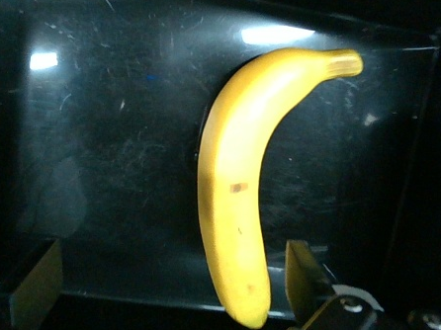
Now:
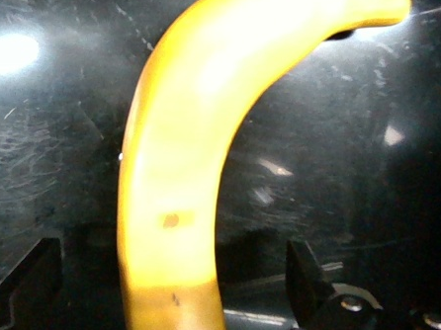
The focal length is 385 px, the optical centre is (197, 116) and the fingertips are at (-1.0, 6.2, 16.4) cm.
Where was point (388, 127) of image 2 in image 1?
[354, 131]
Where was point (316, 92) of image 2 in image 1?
[311, 112]
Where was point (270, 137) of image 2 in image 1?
[284, 140]
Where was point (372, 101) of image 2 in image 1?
[344, 116]
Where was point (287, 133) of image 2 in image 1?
[294, 137]
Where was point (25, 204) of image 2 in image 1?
[138, 185]
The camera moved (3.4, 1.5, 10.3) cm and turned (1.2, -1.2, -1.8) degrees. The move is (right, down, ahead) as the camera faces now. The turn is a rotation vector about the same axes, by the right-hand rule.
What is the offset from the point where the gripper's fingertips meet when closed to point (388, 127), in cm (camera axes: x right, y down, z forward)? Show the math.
Match in image 1: (354, 131)
Lens distortion: small
Without the rotation = (354, 131) rotated by (-1.2, 1.2, 1.8) degrees = (363, 144)
Shift in x = 363 - 388 = -25 px
Pixels from centre = 363 - 197 = 166 px
Depth = (focal length × move right - pixels from centre × move ahead) / shift = (385 × 3.4 - 166 × 10.3) / (-25) = (1309 - 1709.8) / (-25) = -400.8 / (-25) = 16.0 cm
Right of the camera = (x - centre x) × depth / focal length = (388 - 197) × 16.0 / 385 = 7.9 cm
Down from the camera = (y - centre y) × depth / focal length = (127 - 116) × 16.0 / 385 = 0.5 cm
From the fingertips = (right, down, depth) - fingertips = (7.9, 0.5, 16.0) - (-1.0, 6.2, 16.4) = (8.9, -5.7, -0.4) cm
Between the fingers? no
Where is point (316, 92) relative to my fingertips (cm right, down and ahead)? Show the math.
Match in image 1: (311, 112)
Lens distortion: small
Without the rotation = (311, 112) rotated by (-1.2, 1.2, 1.8) degrees = (320, 124)
Shift in y = 124 - 92 = 32 px
Pixels from centre = 124 - 116 = 8 px
Depth = (focal length × move down - pixels from centre × move ahead) / shift = (385 × 1.5 - 8 × 10.3) / 32 = (577.5 - 82.4) / 32 = 495.1 / 32 = 15.5 cm
Right of the camera = (x - centre x) × depth / focal length = (316 - 197) × 15.5 / 385 = 4.8 cm
Down from the camera = (y - centre y) × depth / focal length = (92 - 116) × 15.5 / 385 = -1.0 cm
From the fingertips = (right, down, depth) - fingertips = (4.8, -1.0, 15.5) - (-1.0, 6.2, 16.4) = (5.8, -7.2, -0.9) cm
Between the fingers? no
